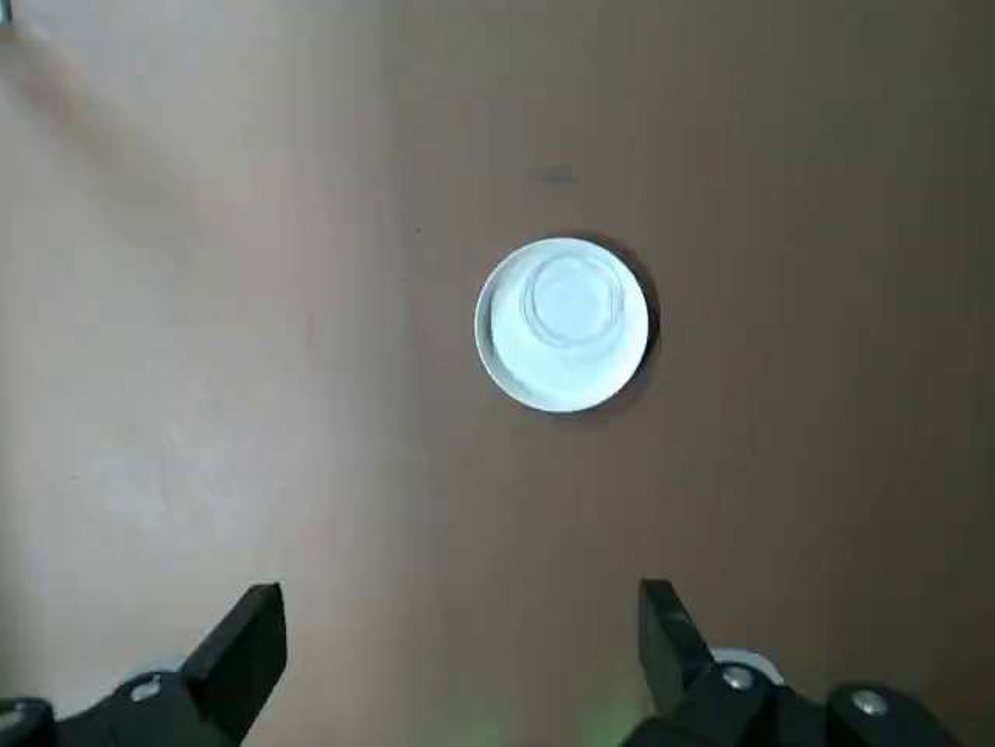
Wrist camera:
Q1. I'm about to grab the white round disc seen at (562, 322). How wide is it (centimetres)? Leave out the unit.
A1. 18.5

